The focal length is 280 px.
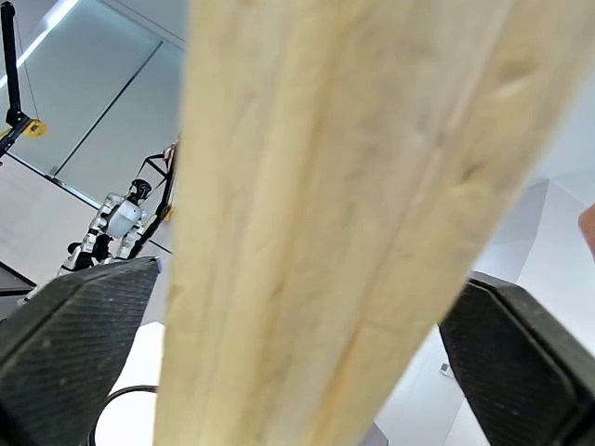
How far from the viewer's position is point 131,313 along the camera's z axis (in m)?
0.084

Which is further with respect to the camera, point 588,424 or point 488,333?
point 488,333

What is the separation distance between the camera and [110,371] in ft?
0.245

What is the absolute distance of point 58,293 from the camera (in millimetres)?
61

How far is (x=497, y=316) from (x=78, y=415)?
0.317ft

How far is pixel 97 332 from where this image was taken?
69mm

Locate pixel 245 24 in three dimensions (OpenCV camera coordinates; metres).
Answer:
(-0.009, -0.040, 0.052)

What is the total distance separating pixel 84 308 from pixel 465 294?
0.094 m

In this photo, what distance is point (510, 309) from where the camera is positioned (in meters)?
0.062

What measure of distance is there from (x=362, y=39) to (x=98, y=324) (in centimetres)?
8.4

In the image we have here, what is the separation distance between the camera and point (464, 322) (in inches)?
2.98

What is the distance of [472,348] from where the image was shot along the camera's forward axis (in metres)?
0.072

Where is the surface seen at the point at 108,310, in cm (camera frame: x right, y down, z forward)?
(-4.9, 1.7, 7.3)

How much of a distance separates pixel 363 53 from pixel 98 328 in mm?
83

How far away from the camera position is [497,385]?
0.212 ft

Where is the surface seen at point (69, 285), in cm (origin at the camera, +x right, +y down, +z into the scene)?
(-5.1, 0.9, 6.3)

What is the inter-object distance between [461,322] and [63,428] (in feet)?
0.316

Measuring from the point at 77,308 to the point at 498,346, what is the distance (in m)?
0.094

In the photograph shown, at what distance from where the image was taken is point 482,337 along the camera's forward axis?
69 millimetres
